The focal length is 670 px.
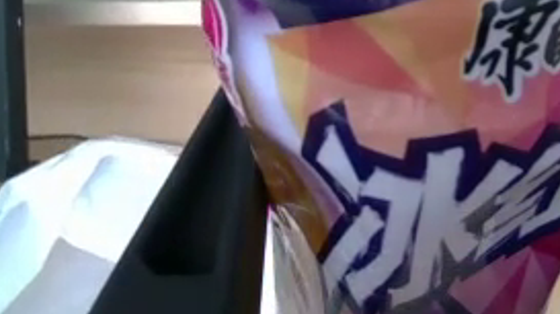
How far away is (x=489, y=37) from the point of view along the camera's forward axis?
0.061 m

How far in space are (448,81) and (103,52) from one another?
574 mm

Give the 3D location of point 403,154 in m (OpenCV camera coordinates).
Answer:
(0.013, 0.000, 0.071)

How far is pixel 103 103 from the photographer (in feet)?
2.104

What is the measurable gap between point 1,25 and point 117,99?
0.265m

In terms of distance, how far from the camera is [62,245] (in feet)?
1.086

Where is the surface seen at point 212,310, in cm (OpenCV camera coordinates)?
(-0.7, 1.7, 7.7)

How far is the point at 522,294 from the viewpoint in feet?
0.291

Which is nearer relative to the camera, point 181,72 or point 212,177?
point 212,177

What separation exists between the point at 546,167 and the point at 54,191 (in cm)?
27.7

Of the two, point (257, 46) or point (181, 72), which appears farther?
point (181, 72)

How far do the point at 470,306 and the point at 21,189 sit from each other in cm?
26.6

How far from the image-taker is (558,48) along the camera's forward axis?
0.063m

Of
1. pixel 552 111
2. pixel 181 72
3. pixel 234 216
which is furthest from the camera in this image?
pixel 181 72

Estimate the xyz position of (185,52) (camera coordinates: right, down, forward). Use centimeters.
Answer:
(-7.8, -8.9, 57.6)

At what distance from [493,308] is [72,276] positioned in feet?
0.930

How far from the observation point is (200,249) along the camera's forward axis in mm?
90

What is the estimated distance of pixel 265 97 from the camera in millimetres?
74

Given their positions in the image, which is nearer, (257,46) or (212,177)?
(257,46)

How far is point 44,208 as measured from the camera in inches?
12.54

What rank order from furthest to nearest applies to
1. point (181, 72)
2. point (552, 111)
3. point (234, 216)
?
point (181, 72) > point (234, 216) > point (552, 111)

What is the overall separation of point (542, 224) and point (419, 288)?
1.7cm

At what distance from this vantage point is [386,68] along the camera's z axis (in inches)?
2.54
